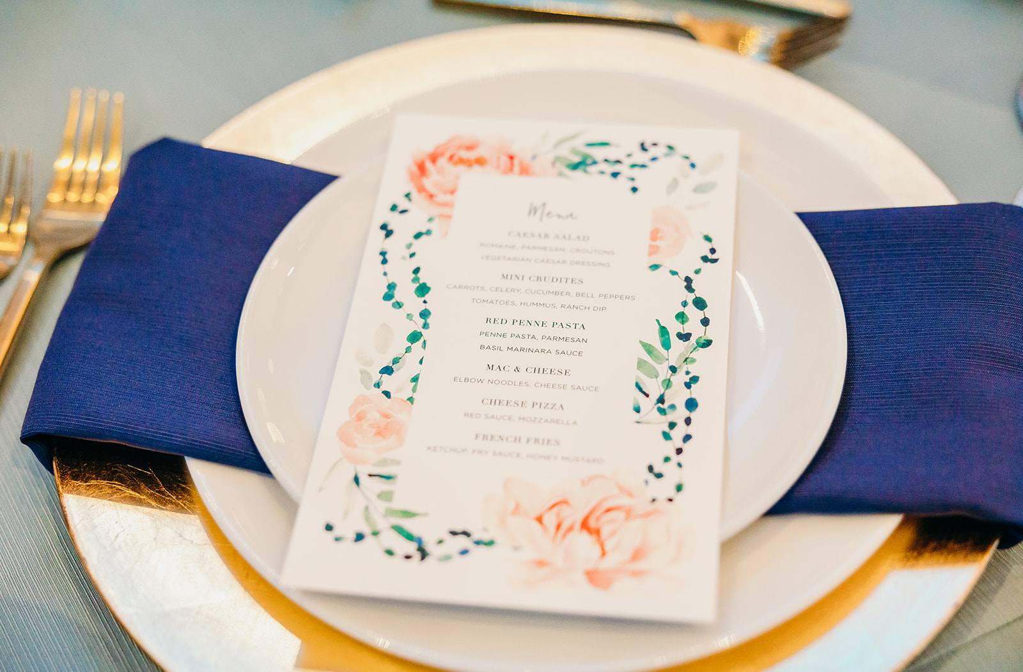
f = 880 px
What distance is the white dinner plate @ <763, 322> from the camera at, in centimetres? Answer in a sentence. From where the picture was taken, the white dinner plate @ <763, 322> is about 27.4 centimetres away.
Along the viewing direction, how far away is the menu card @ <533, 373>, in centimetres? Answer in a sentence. From the lens, the menu card @ <533, 373> is about 27.0 centimetres away.
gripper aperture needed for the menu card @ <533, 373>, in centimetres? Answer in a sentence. The width across the menu card @ <533, 373> works out to 11.9 centimetres.
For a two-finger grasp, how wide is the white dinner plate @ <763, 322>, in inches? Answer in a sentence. To fit around the white dinner plate @ <763, 322>, the fingers should spread 7.2 inches.
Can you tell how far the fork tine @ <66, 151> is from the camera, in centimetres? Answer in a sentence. The camera sees the fork tine @ <66, 151> at a depth of 37.3 centimetres.
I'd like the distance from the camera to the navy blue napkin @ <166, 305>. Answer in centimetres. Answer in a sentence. The z-distance from the camera to the navy blue napkin @ <166, 305> is 28.9 centimetres.
